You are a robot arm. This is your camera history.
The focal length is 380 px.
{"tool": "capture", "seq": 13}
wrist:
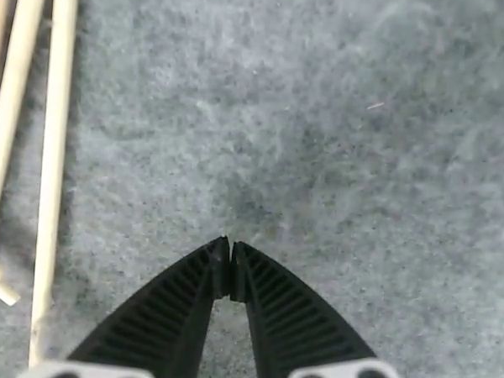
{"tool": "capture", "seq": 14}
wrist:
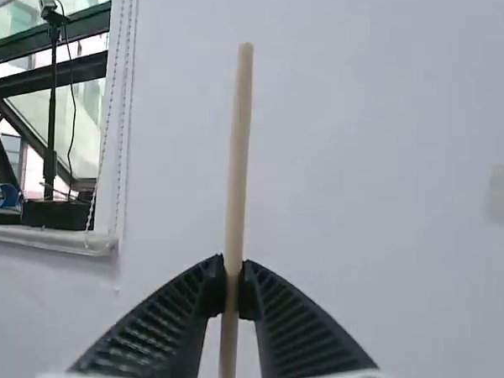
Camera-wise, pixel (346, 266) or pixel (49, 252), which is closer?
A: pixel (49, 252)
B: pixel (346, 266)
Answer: B
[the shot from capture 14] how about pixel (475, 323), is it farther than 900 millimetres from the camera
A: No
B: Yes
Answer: A
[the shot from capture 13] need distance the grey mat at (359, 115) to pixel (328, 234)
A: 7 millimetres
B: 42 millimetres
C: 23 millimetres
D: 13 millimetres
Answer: B
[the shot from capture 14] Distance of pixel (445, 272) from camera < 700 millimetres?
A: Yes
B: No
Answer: A
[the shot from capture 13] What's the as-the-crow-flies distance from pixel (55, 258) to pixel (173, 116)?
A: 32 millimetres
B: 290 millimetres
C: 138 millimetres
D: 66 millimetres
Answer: D
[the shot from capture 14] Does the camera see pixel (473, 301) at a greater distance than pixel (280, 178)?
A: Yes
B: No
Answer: B
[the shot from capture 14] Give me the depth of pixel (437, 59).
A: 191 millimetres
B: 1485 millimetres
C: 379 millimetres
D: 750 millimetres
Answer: C
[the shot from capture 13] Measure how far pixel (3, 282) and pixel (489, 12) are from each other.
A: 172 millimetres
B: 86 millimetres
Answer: A
